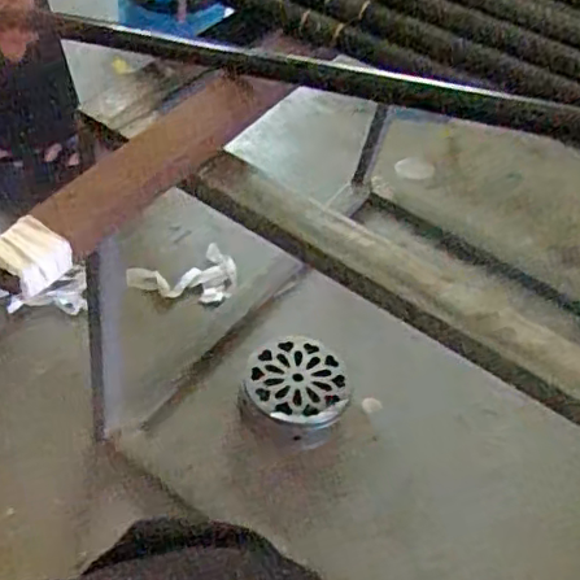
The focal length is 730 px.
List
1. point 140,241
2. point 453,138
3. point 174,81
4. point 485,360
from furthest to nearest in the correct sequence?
point 453,138 > point 140,241 > point 174,81 > point 485,360

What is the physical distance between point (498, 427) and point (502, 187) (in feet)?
1.574

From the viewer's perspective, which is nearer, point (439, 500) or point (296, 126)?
point (439, 500)

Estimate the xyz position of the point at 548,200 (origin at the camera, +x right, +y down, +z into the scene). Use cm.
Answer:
(41.2, -14.2, 128.3)

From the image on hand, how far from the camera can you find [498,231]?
4.149 ft

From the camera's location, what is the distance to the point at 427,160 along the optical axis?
129.9 cm

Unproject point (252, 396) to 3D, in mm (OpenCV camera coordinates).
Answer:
(-50, 135, 915)

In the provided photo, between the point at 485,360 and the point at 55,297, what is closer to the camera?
the point at 485,360

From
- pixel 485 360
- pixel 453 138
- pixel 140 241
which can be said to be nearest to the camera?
pixel 485 360

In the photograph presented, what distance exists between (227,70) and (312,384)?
469 millimetres

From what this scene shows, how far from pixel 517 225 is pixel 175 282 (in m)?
0.580

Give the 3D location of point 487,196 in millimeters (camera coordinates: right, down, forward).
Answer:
(319, -152, 1292)

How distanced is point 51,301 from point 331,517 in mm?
479

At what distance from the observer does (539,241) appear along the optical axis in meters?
1.258

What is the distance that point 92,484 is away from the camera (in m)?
0.885

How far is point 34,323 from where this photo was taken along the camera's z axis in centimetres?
98.7

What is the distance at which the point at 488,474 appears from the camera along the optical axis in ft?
3.113

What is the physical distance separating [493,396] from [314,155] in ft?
1.983

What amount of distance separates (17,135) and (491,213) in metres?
0.775

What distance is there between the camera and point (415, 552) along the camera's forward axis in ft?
2.936

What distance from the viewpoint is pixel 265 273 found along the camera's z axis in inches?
42.57

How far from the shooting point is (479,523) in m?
0.918

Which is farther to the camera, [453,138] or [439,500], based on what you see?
[453,138]
